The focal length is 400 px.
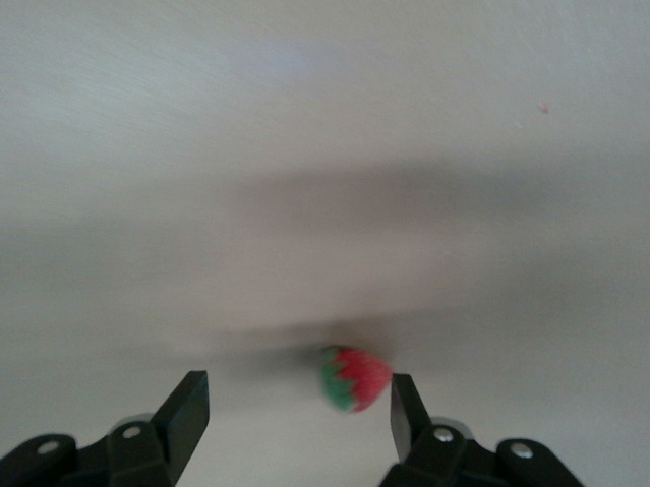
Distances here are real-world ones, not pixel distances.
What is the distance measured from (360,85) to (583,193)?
117mm

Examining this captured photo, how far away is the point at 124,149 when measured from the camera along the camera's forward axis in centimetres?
17.6

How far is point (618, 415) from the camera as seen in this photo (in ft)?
0.717

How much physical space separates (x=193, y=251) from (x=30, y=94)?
9.6cm

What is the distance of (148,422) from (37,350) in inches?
5.00

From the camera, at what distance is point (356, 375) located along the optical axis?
0.596 feet

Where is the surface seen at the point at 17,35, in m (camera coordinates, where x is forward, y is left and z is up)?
(0.163, 0.127, 0.086)

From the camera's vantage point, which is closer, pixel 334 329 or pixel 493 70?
pixel 493 70

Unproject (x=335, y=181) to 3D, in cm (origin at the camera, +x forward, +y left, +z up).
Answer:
(18.1, -0.5, 2.8)

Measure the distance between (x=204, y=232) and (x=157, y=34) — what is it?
86 mm

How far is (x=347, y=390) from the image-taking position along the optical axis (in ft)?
0.591

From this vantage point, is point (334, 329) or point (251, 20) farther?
point (334, 329)

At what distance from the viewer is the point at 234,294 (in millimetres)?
195

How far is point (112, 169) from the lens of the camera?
17.8 centimetres

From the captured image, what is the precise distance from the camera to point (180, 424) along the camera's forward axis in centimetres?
12.5

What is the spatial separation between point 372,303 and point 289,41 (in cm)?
12.6

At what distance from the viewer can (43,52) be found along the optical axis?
165 mm

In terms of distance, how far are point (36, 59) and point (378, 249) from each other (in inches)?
6.68

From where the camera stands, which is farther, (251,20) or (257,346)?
(257,346)

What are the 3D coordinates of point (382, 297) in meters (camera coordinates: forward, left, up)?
(0.197, -0.029, -0.027)

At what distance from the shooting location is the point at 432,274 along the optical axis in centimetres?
19.4
